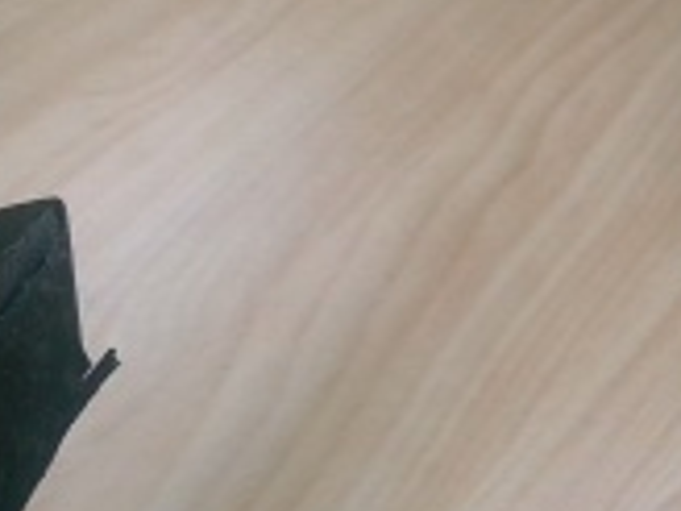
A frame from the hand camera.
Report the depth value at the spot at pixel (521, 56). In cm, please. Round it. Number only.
36

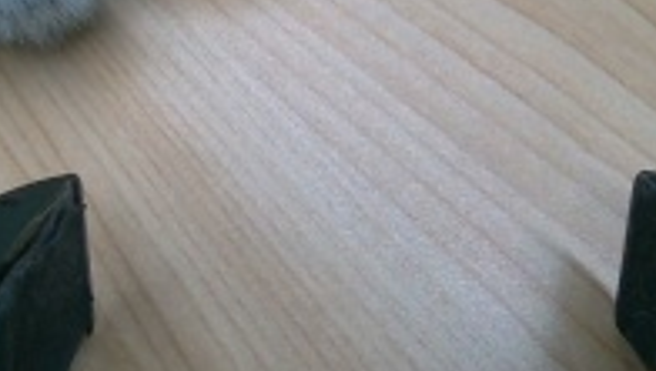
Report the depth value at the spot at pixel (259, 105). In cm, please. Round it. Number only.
12

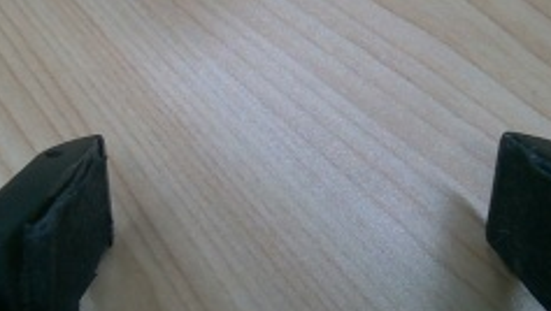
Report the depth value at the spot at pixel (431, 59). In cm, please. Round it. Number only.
12

